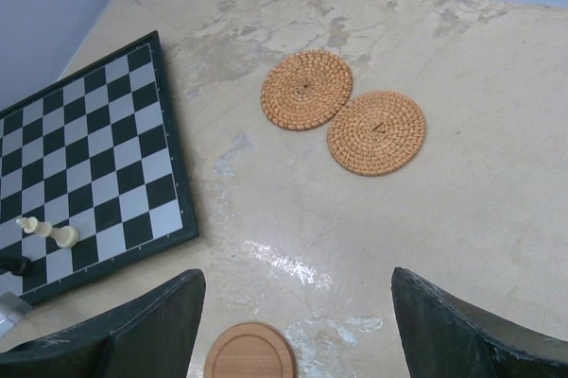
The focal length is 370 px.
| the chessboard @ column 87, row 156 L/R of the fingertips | left |
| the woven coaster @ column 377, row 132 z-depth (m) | 0.382 |
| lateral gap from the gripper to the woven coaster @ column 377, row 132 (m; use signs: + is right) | +0.081 |
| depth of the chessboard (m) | 0.463 |
